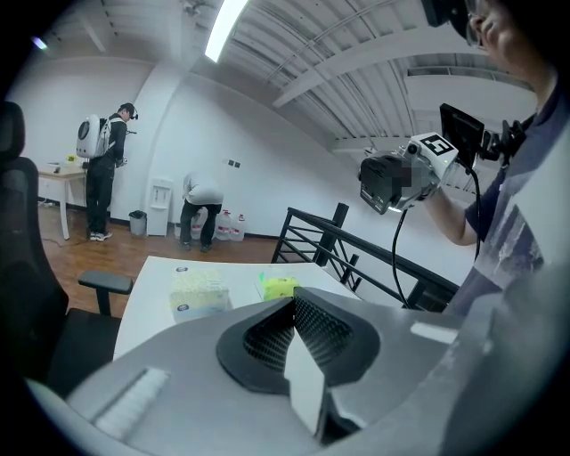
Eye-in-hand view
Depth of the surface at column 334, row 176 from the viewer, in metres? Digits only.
3.16
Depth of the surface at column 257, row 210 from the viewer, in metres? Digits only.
2.42
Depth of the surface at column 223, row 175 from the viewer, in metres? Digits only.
1.94
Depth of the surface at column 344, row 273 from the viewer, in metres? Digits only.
2.44
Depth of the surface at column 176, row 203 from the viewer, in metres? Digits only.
1.67
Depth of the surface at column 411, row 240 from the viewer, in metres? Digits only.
2.30
